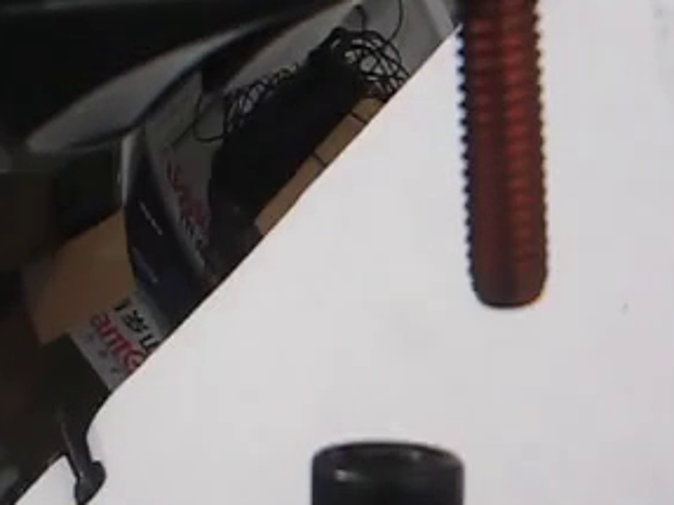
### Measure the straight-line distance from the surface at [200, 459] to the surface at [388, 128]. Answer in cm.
23.6 cm

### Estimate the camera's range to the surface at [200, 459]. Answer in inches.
22.7 in

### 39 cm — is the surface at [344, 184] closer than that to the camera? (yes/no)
no

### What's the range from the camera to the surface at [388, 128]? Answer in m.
0.697 m

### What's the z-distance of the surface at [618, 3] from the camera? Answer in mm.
636 mm

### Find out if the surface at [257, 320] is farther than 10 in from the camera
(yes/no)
yes

